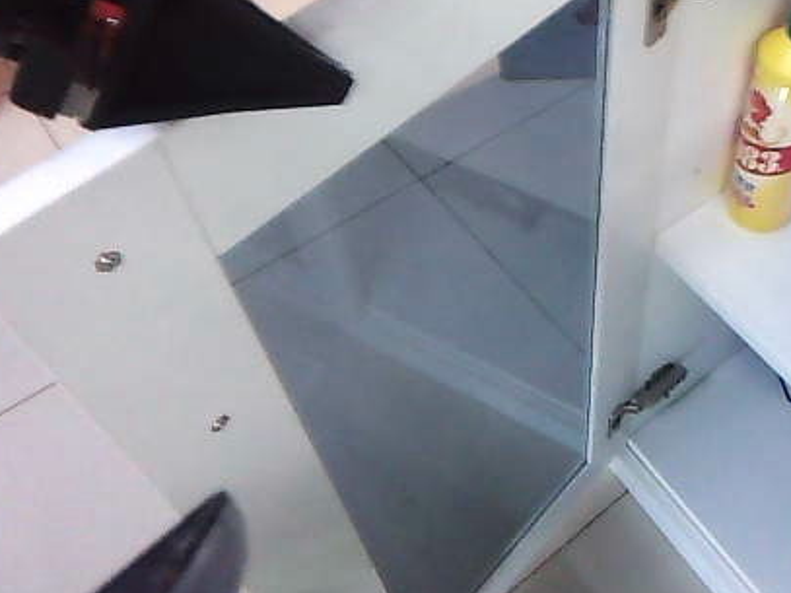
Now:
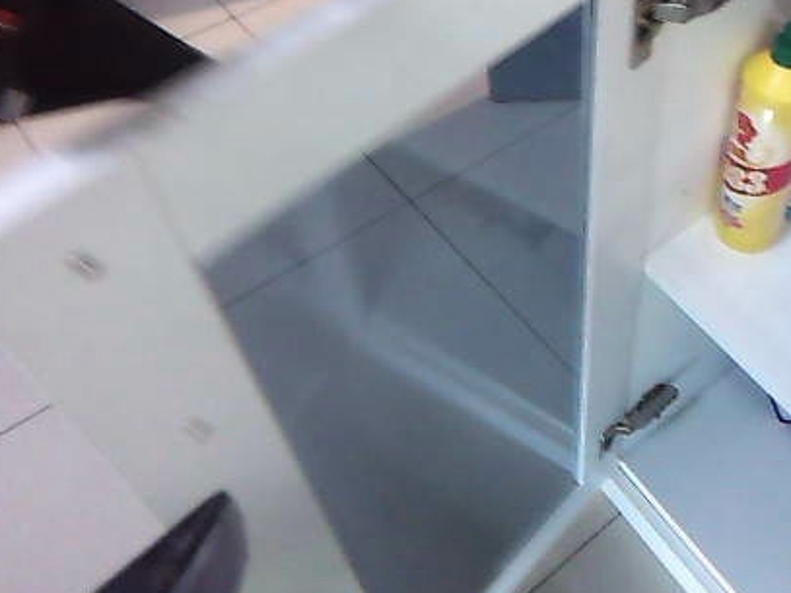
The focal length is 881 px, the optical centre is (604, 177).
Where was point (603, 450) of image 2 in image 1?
[612, 429]
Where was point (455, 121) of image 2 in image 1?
[468, 97]
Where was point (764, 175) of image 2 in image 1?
[778, 155]
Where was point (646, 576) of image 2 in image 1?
[654, 553]
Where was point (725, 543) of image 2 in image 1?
[734, 522]
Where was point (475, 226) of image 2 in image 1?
[487, 204]
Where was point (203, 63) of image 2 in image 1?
moved
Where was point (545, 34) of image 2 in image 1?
[559, 9]
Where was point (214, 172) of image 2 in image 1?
[224, 147]
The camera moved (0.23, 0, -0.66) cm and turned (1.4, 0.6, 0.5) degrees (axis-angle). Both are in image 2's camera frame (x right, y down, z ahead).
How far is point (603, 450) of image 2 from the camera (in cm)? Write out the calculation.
Same point in image 1: (612, 429)
Lens distortion: small
Corrected for the turn = (612, 429) rotated by (-1.4, -0.6, -0.5) degrees = (605, 452)
Disparity in x = 605 − 603 = 2 px, too small to triangulate
Depth by eye ≈ 100.6 cm
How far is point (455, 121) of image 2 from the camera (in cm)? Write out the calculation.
Same point in image 1: (468, 97)
Lens distortion: small
Corrected for the turn = (468, 97) rotated by (-1.4, -0.6, -0.5) degrees = (458, 120)
Disparity in x = 458 − 455 = 3 px, too small to triangulate
Depth by eye ≈ 44.0 cm
